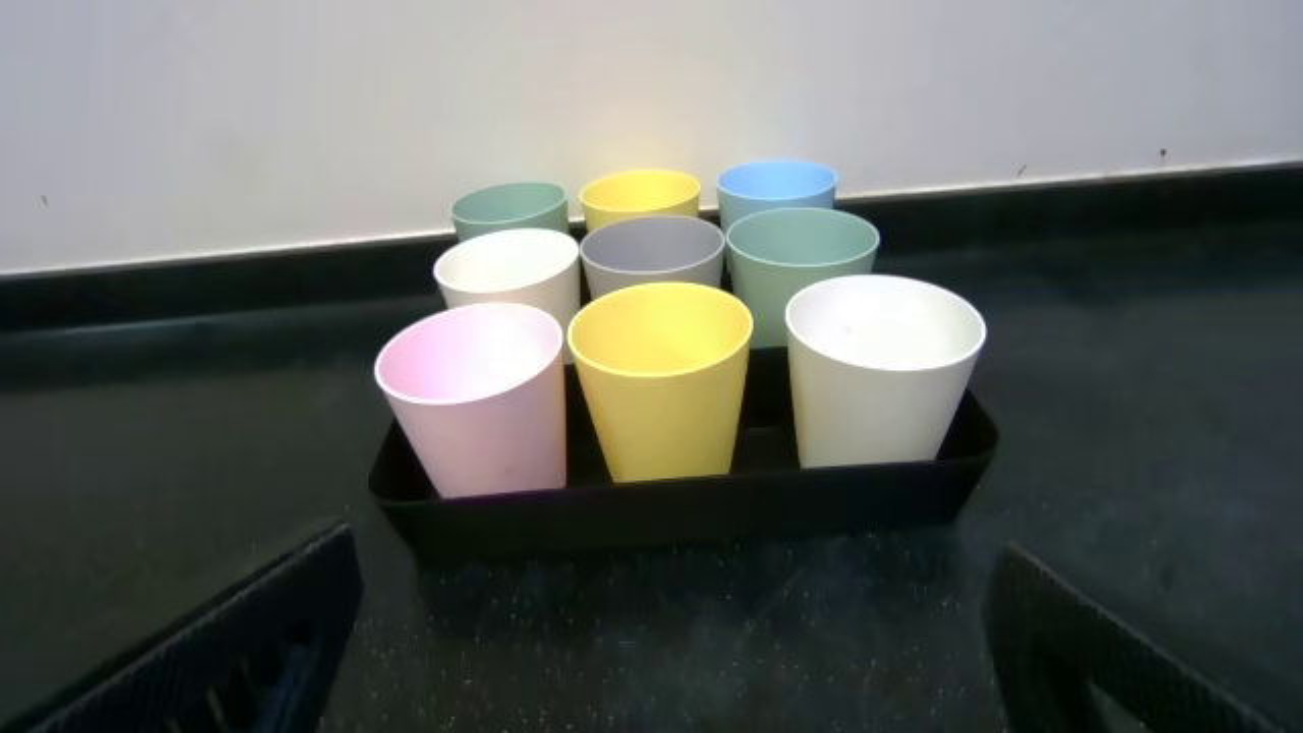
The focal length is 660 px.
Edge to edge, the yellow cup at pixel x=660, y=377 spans 2.5 in.
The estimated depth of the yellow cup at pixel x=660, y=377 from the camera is 9.3 in.
